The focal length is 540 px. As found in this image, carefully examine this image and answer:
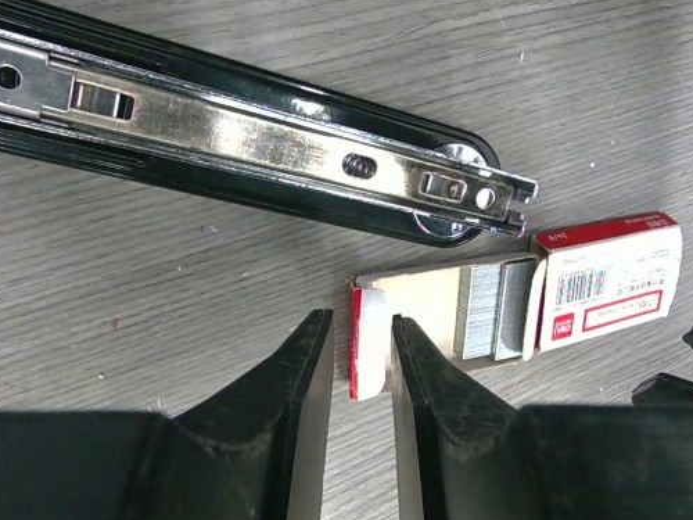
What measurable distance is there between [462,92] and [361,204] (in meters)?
0.049

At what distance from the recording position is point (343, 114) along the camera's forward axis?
149 millimetres

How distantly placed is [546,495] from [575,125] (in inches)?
6.94

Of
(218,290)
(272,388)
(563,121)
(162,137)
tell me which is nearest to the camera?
(272,388)

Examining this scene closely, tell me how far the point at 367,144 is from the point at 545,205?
0.091 m

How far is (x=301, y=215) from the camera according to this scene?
0.153 meters

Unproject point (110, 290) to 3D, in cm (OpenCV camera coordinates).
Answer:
(-6.1, 0.8, 14.2)

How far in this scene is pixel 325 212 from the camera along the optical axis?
0.501ft

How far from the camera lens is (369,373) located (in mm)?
169

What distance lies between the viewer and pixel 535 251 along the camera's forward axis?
19.0cm

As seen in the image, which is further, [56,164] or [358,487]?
[358,487]

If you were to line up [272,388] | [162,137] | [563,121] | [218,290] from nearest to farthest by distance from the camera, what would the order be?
[272,388] < [162,137] < [218,290] < [563,121]

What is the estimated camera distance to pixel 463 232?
0.168 m

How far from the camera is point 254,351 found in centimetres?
16.3

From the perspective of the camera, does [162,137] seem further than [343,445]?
No

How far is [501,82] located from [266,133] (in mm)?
87

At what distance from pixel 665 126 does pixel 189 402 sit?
197mm

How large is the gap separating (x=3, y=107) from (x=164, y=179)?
0.129 ft

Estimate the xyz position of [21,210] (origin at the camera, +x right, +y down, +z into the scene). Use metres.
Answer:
(-0.076, -0.012, 0.129)

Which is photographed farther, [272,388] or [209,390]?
[209,390]

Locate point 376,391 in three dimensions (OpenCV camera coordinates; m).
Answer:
(0.009, 0.042, 0.171)

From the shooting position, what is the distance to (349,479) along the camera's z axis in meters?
0.192

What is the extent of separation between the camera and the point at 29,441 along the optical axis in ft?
0.112
